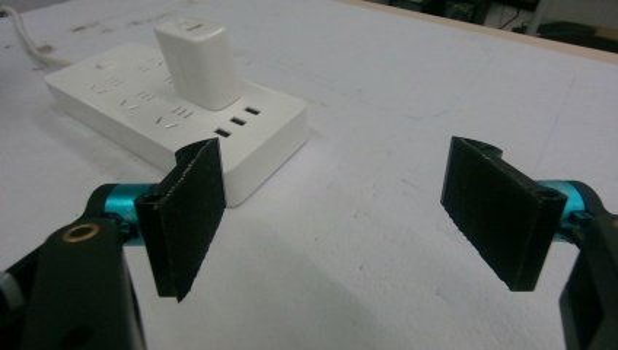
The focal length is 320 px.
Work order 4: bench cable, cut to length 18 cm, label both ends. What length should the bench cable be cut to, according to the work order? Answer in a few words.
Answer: 18 cm
How far back from the lens is point (143, 216) in centimeters?
Answer: 7.3 cm
Which object, point (368, 117) or point (96, 204), has more distance to the camera?
Answer: point (368, 117)
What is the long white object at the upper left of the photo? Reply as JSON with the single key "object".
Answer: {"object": "power strip"}
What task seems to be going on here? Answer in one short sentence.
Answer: The open gripper seems to be getting ready to handle the charger plugged into the power strip.
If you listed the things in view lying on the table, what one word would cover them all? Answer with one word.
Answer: Electronics
Please tell me whether the power strip at (175, 110) or point (465, 175) is farther from the camera.
Answer: the power strip at (175, 110)
